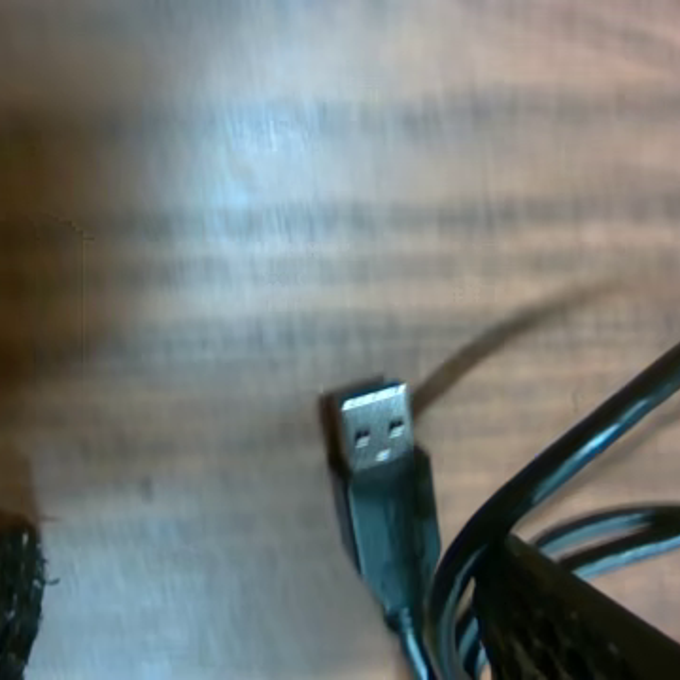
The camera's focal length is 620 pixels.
1. how much do i slide the jaws over and up or down so they're lined up on the small silver USB plug at (376, 425)
Measure in centimetres.
2.1 cm to the right and 1.1 cm up, then it's aligned.
2. How far ahead, along the approach direction, is the small silver USB plug at (376, 425) from the gripper fingers in centimetres?
2.0 cm from the fingertips.
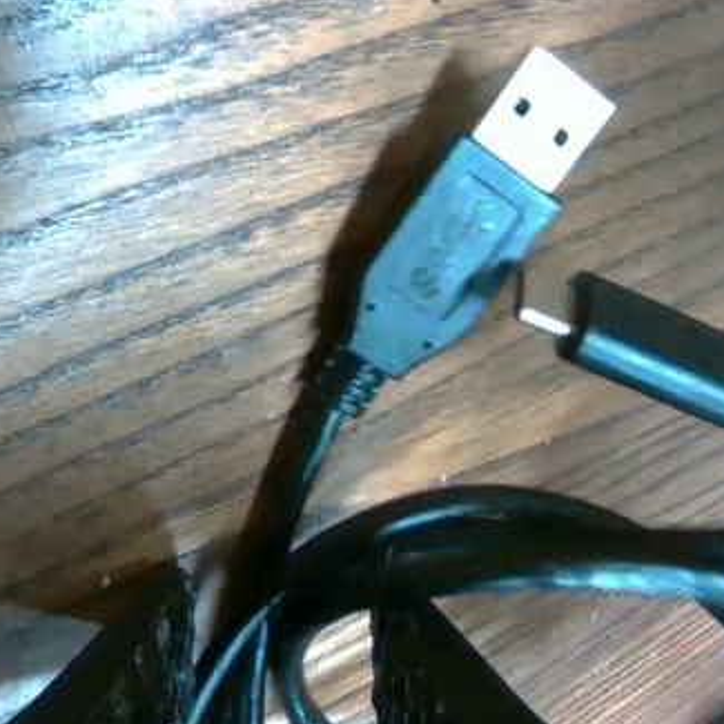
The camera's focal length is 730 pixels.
3. how much do i slide the jaws over and up or down so they're lined up on the smaller plug at (656, 348)
Measure in centimetres.
5.2 cm to the right and 2.8 cm up, then it's aligned.
4. How far ahead, along the approach direction, is the smaller plug at (656, 348) from the gripper fingers in centimetres?
1.9 cm from the fingertips.
